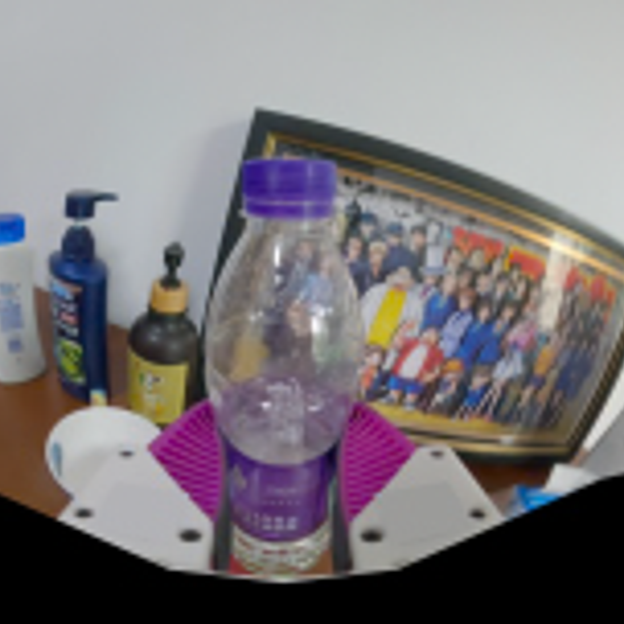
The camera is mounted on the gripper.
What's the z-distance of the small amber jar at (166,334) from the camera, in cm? ~31.3 centimeters
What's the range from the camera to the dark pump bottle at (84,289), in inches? ~11.2 inches
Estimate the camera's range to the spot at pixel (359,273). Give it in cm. ~37.5 centimeters
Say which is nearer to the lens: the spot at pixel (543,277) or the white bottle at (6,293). the white bottle at (6,293)
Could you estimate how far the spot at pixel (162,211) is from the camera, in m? ~0.419 meters
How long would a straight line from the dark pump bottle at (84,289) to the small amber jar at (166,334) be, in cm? ~9.0 centimeters
